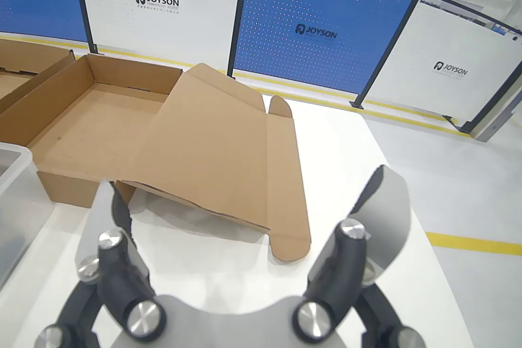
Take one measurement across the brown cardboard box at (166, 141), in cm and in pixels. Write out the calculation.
Physical span ≈ 48.1 cm
Edges: (16, 102), (301, 177)
Apparent span = sqrt((301 - 16)^2 + (177 - 102)^2) = 295 px
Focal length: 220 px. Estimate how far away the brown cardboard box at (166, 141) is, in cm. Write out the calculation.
Distance = focal length * physical span / apparent span = 220 * 48.1 / 295 = 35.9 cm
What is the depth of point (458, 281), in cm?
114.8
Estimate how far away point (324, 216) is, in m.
0.349
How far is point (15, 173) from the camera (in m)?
0.206
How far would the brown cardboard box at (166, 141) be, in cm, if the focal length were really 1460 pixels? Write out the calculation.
Distance = focal length * physical span / apparent span = 1460 * 48.1 / 295 = 238.1 cm
